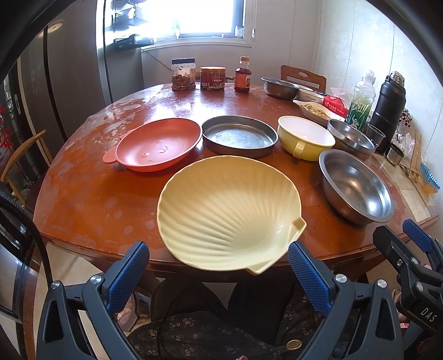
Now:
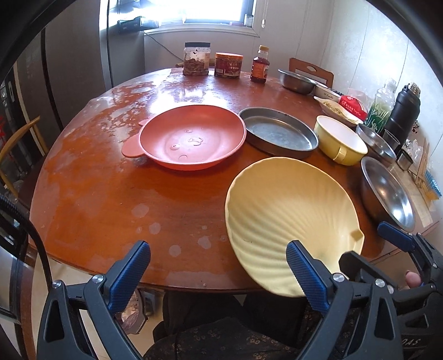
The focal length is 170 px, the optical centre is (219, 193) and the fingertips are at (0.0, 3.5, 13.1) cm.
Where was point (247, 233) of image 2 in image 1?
[181, 218]
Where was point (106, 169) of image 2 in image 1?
[93, 174]
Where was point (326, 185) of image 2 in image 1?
[273, 178]
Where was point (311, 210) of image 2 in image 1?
[253, 201]
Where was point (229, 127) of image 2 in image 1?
[191, 135]
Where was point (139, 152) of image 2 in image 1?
[114, 159]
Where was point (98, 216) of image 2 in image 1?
[83, 207]
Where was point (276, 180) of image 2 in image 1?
[218, 175]
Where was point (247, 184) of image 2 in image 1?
[187, 179]
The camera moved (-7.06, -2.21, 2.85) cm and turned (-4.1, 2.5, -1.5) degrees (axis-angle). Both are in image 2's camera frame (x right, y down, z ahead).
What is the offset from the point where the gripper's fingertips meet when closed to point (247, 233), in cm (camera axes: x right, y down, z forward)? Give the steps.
Same point in image 1: (181, 218)
Lens distortion: small
Without the rotation = (181, 218) rotated by (4.1, -2.5, 1.5) degrees = (173, 205)
Disparity in x = 173 - 247 = -74 px
Pixels from centre = 173 - 219 = -46 px
Depth = (focal length * move right - pixels from centre * move ahead) / disparity = (170 * (-7.06) - (-46) * 2.85) / (-74) = (-1200.2 - (-131.1)) / (-74) = -1069.1 / (-74) = 14.4 cm
Right of the camera = (x - centre x) * depth / focal length = (247 - 219) * 14.4 / 170 = 2.4 cm
Down from the camera = (y - centre y) * depth / focal length = (233 - 193) * 14.4 / 170 = 3.4 cm
From the fingertips = (right, down, depth) - fingertips = (2.4, 3.4, 14.4) - (0.0, 3.5, 13.1) = (2.4, -0.1, 1.3) cm
Would the fingertips close on that exact spot? maybe
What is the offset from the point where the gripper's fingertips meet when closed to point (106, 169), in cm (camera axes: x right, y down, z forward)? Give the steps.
Same point in image 1: (93, 174)
Lens distortion: too large to triangulate
Estimated depth ~ 18.1 cm
Right of the camera ~ -14.5 cm
Down from the camera ~ -3.0 cm
From the fingertips = (right, down, depth) - fingertips = (-14.5, -3.0, 18.1) - (0.0, 3.5, 13.1) = (-14.5, -6.5, 5.0) cm
Would the fingertips close on that exact spot? no
